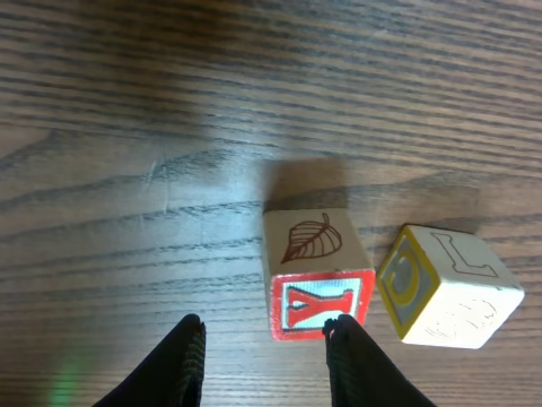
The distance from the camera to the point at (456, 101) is 11 centimetres.
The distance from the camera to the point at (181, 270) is 14 centimetres.
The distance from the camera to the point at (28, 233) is 12 centimetres.
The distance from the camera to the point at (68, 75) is 10 centimetres.
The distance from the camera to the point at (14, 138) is 10 centimetres.
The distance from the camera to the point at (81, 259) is 13 centimetres.
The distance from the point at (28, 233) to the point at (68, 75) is 6 centimetres.
